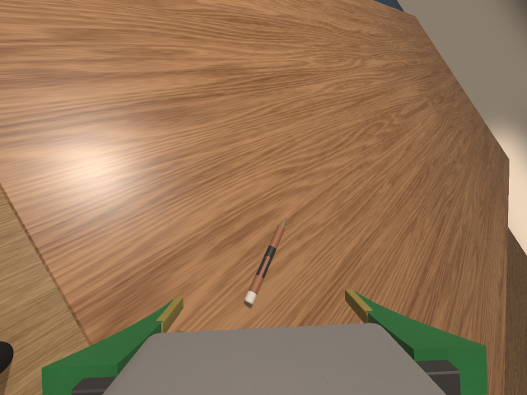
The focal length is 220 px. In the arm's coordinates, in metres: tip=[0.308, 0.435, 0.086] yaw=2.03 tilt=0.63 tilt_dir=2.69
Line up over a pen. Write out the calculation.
Pen: pixel (264, 264)
Spot straight below the gripper: (222, 295)
Error right in the picture: about 0.044 m
Error up in the picture: about 0.027 m
Picture right, in the arm's axes = (cos(yaw), sin(yaw)) = (cos(2.03), sin(2.03)) = (-0.443, 0.896)
Picture up, in the arm's axes = (-sin(yaw), cos(yaw)) = (-0.896, -0.443)
Move = error right * picture right + error up * picture up = 0.044 * (-0.443, 0.896) + 0.027 * (-0.896, -0.443) = (-0.044, 0.027) m
Target = tip + move = (0.308, 0.435) + (-0.044, 0.027) = (0.264, 0.462) m
Distance to move = sqrt((-0.044)^2 + 0.027^2) = 0.052 m
Lined up to begin with (within 0.02 m)? 0.052 >= 0.02, so no
